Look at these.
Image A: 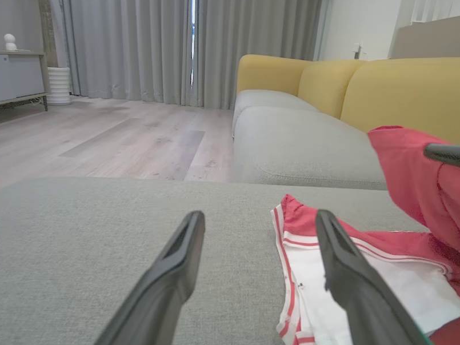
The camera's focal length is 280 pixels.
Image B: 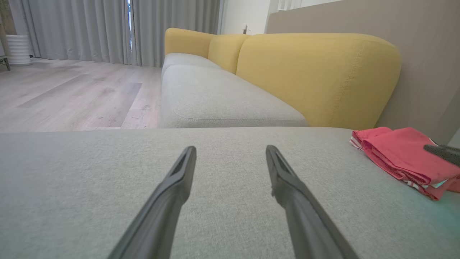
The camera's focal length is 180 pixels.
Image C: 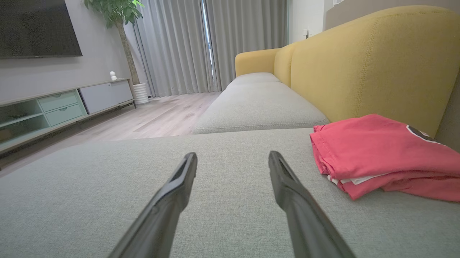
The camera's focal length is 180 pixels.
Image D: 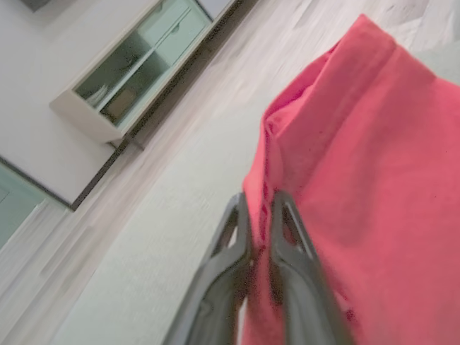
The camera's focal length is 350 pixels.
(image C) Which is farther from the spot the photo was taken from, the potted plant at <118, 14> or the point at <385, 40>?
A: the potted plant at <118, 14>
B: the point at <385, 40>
A

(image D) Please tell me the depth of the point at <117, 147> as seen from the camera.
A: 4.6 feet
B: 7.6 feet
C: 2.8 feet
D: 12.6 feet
B

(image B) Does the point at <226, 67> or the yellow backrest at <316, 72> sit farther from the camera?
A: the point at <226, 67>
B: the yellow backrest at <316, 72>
A

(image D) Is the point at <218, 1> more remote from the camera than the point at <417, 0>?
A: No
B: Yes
B

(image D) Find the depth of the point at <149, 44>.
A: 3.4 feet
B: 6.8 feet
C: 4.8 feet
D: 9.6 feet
B

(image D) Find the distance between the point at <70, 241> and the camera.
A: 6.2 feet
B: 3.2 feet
A

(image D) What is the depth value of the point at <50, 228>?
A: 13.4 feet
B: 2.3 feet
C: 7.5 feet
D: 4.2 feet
C

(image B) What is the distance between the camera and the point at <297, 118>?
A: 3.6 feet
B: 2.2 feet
B

